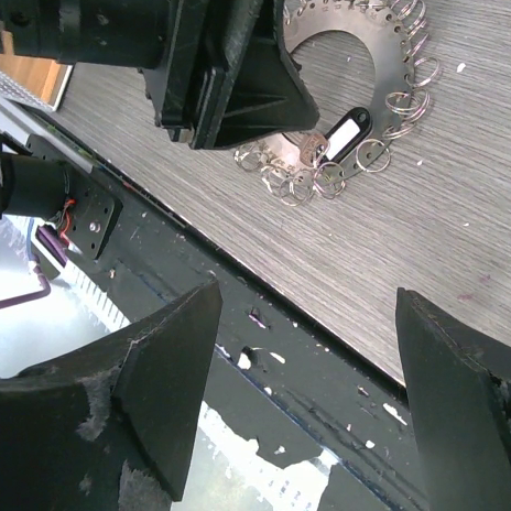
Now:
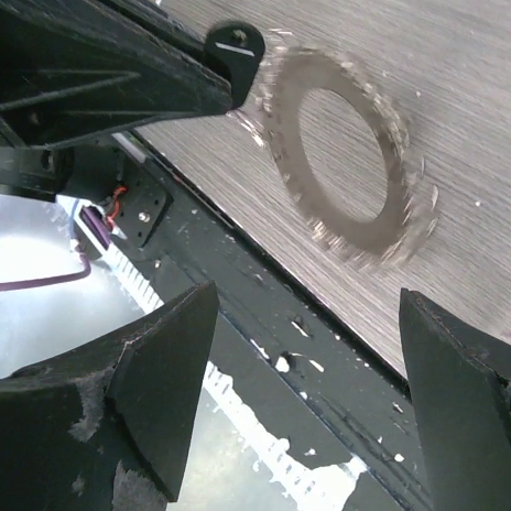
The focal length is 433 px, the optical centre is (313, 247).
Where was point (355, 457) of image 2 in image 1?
[325, 450]
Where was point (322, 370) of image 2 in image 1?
[283, 361]
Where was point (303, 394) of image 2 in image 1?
[267, 390]
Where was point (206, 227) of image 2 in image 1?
[157, 229]
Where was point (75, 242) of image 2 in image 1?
[33, 264]
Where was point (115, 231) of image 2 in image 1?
[70, 247]
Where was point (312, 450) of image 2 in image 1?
[281, 448]
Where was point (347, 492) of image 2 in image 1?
[321, 488]
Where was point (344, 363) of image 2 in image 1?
[304, 351]
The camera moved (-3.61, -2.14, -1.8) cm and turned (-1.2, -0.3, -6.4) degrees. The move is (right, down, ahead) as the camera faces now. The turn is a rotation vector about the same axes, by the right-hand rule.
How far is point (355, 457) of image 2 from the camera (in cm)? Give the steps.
Match in image 1: (325, 450)
Lens distortion: small
Corrected for the turn = (325, 450) rotated by (1.2, 0.3, 6.4) degrees = (305, 439)
Disparity in x = 305 - 355 = -50 px
Pixels from centre = 305 - 313 = -8 px
Depth = (focal length × move right - pixels from centre × move ahead) / disparity = (433 × (-3.61) - (-8) × (-1.8)) / (-50) = (-1563.13 - 14.4) / (-50) = -1577.53 / (-50) = 31.6 cm
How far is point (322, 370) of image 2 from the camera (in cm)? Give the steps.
Match in image 1: (283, 361)
Lens distortion: small
Corrected for the turn = (283, 361) rotated by (1.2, 0.3, 6.4) degrees = (273, 347)
Disparity in x = 273 - 322 = -49 px
Pixels from centre = 273 - 313 = -40 px
Depth = (focal length × move right - pixels from centre × move ahead) / disparity = (433 × (-3.61) - (-40) × (-1.8)) / (-49) = (-1563.13 - 72) / (-49) = -1635.13 / (-49) = 33.4 cm
